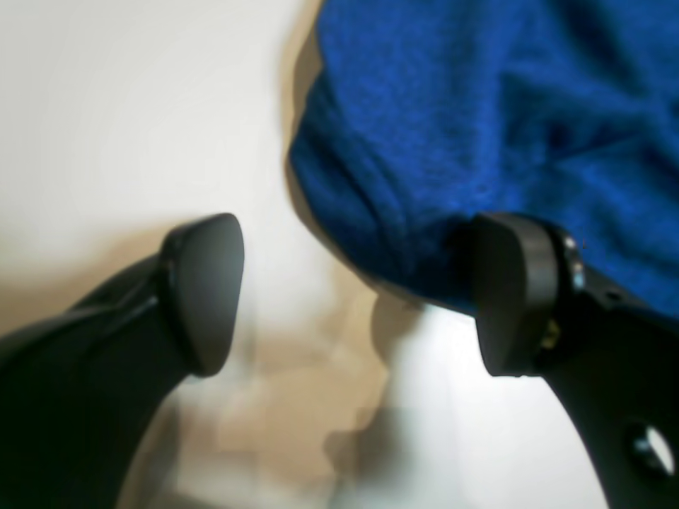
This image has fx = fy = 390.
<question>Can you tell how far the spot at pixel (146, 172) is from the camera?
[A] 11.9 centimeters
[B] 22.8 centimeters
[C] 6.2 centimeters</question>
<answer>A</answer>
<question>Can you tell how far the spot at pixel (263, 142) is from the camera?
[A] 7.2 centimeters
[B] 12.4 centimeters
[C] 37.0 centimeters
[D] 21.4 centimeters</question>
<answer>B</answer>
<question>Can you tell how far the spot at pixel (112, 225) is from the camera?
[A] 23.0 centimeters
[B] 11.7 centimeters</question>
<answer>B</answer>
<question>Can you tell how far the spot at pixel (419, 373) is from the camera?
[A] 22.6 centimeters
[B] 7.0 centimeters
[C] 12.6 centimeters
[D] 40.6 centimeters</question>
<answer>C</answer>
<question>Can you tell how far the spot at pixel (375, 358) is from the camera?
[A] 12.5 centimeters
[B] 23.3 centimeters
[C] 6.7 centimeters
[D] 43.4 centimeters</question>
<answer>A</answer>
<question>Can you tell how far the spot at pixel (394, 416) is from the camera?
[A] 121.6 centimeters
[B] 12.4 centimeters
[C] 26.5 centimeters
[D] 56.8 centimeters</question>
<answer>B</answer>
